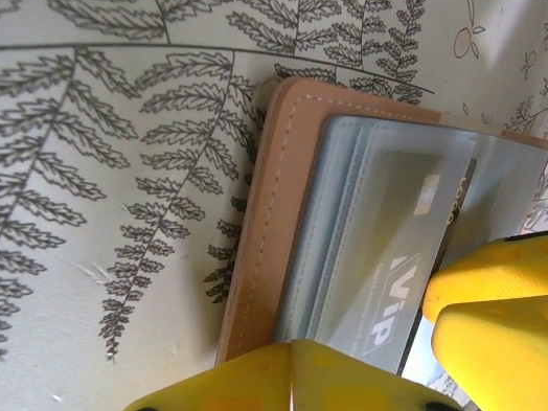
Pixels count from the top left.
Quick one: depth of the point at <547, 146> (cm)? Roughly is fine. 17
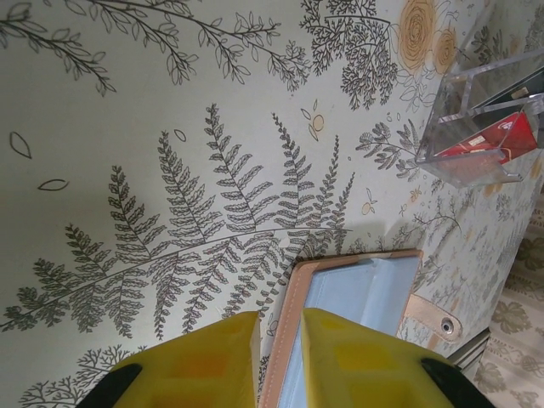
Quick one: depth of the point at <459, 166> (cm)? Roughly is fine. 24
